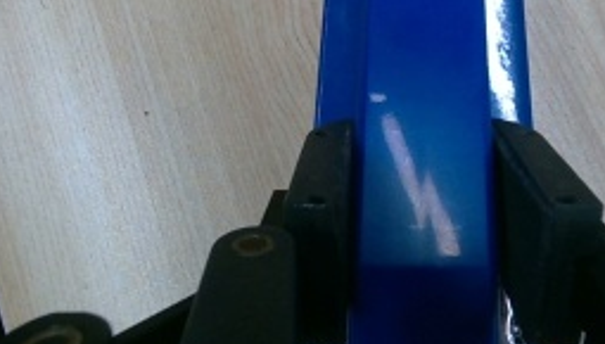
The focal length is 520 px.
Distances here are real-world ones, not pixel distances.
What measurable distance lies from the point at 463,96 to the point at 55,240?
122mm

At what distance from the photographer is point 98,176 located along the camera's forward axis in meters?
0.153

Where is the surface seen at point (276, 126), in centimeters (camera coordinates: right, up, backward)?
(-0.7, 1.2, -14.2)

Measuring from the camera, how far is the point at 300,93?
14.1 cm

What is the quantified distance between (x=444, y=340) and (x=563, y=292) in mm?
20

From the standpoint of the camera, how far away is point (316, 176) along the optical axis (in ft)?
0.265

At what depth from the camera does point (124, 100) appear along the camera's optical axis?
0.152 metres

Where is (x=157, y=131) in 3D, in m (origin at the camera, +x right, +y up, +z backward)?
(-0.040, 0.012, -0.150)

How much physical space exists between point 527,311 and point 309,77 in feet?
0.281

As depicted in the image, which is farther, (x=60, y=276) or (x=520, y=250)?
(x=60, y=276)

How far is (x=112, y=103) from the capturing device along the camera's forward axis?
0.153 metres

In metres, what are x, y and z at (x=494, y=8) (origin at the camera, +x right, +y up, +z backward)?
(0.046, 0.039, -0.116)

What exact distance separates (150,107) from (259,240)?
0.089 m

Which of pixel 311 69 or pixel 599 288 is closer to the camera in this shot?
pixel 599 288

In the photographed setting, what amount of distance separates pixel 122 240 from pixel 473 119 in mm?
106

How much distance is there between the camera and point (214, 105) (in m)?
0.146

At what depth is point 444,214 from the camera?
8.4cm

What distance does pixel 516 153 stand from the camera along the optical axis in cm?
8.2

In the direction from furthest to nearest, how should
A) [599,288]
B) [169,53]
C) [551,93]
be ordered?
1. [169,53]
2. [551,93]
3. [599,288]

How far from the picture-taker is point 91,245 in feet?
0.504

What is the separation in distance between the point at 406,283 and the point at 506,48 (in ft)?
0.191

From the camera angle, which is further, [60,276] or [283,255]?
[60,276]

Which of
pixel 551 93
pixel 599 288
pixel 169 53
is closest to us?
pixel 599 288
